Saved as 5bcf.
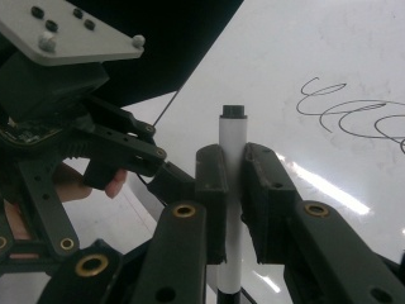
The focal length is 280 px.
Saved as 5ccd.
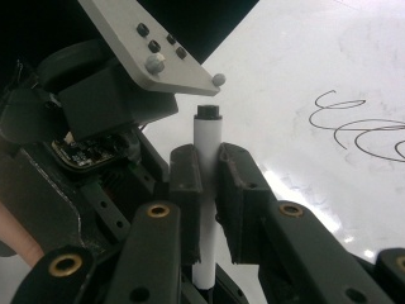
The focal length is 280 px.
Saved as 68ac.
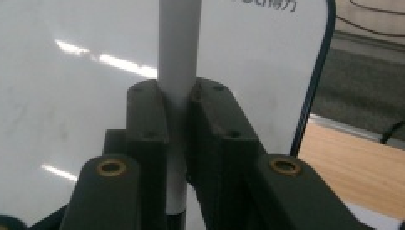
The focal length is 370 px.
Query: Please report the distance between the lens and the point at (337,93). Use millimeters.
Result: 1433 millimeters.
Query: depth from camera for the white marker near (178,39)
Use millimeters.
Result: 91 millimeters.
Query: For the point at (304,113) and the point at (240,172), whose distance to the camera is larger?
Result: The point at (304,113).
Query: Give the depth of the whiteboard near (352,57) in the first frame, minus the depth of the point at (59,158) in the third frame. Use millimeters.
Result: 59 millimeters.
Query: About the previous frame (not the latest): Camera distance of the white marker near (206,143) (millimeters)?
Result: 124 millimeters.
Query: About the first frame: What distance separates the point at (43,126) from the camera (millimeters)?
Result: 135 millimeters.
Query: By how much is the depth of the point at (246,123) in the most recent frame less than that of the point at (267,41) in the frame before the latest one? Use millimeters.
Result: 221 millimeters.
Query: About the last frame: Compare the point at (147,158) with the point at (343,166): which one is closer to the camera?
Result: The point at (147,158).
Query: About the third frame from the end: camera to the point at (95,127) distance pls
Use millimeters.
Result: 160 millimeters.
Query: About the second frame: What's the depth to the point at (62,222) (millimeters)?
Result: 75 millimeters.
